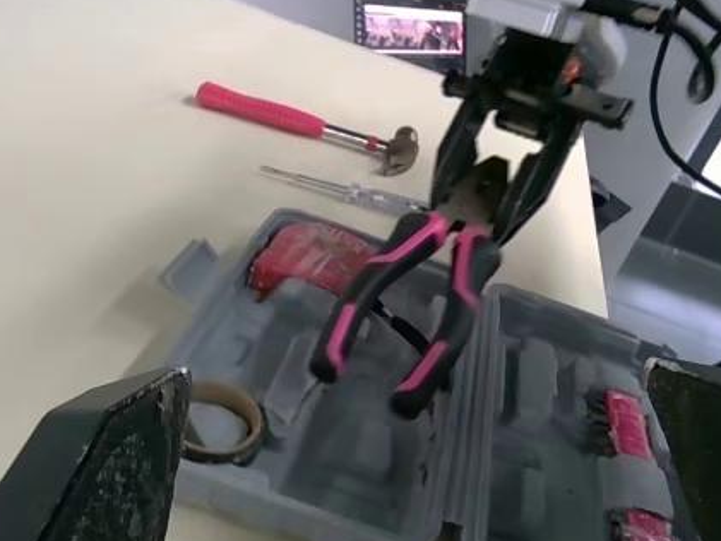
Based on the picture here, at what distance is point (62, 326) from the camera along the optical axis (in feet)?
0.932

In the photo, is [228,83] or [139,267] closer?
[139,267]

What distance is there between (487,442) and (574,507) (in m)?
0.043

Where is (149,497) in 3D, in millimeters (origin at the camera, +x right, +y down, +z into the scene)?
(-26, 28, 82)

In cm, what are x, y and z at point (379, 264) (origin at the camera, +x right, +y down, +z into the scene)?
(0.8, -0.2, 29.5)

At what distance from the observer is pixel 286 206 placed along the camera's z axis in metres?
0.423

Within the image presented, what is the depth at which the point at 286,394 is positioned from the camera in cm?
26.7

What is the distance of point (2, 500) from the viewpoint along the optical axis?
61 millimetres

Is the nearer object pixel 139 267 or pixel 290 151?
pixel 139 267

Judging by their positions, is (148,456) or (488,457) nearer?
(148,456)

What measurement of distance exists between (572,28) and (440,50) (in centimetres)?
74.5

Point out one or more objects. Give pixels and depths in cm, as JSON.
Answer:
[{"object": "pink-handled hammer", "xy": [295, 115], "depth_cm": 52.5}, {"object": "red tape measure", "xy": [307, 257], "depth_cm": 34.4}, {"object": "pink-and-black-handled pliers", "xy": [456, 317], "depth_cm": 27.2}]

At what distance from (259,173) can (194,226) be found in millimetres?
90

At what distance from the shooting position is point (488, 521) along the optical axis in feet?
0.786

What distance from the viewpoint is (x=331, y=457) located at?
0.801 ft

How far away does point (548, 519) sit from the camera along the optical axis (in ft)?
0.812

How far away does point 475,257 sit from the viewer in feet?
0.968

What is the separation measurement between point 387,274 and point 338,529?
115 millimetres
